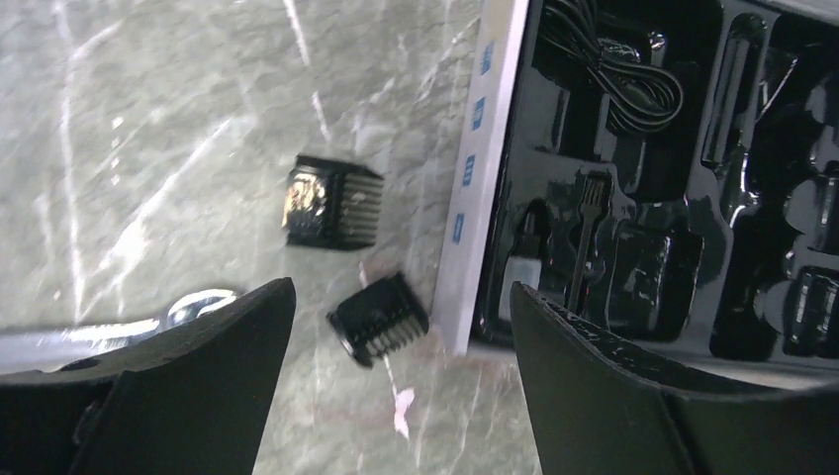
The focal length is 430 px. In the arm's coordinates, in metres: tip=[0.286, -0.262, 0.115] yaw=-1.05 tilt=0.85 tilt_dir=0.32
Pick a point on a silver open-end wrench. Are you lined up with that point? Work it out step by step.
Silver open-end wrench: pixel (120, 332)
Where the gripper would land if lowered straight down: (370, 259)
Offset right in the image ≈ -0.132 m
Offset up in the image ≈ -0.037 m
Image right, in the arm's axes = (cos(yaw), sin(yaw)) = (cos(-1.05), sin(-1.05)) = (0.498, -0.867)
Image up, in the arm's axes = (-sin(yaw), cos(yaw)) = (0.867, 0.498)
Move = offset right · image right + offset up · image up = -0.132 · (0.498, -0.867) + (-0.037) · (0.867, 0.498) = (-0.098, 0.096) m
Goal = tip + move = (0.286, -0.262) + (-0.098, 0.096) = (0.188, -0.166) m
Length of the move = √((-0.098)² + 0.096²) = 0.137 m
Lined up (within 0.02 m)? 0.137 ≥ 0.02, so no
